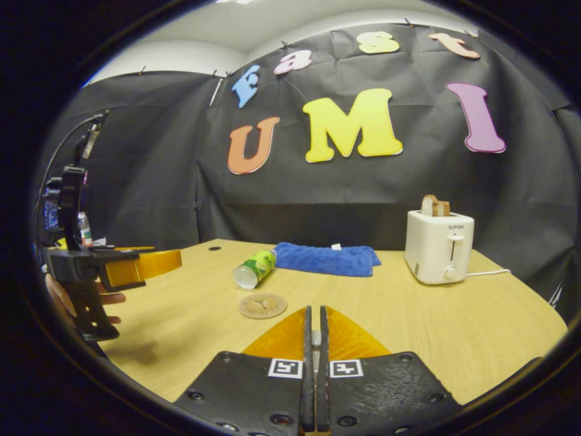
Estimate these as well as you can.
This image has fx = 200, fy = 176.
1. please estimate depth for the point at (275, 136)
A) 51.3 inches
B) 11.6 inches
C) 19.0 inches
D) 31.2 inches
D)
2. whats closer to the camera the point at (207, 350) or the point at (295, 267)
A) the point at (207, 350)
B) the point at (295, 267)
A)
3. The point at (405, 212) or the point at (385, 289): which one is nearer the camera?
A) the point at (405, 212)
B) the point at (385, 289)
B)
4. What distance is there between the point at (275, 136) and the point at (385, 289)?
A) 21.8 inches
B) 30.8 inches
B)
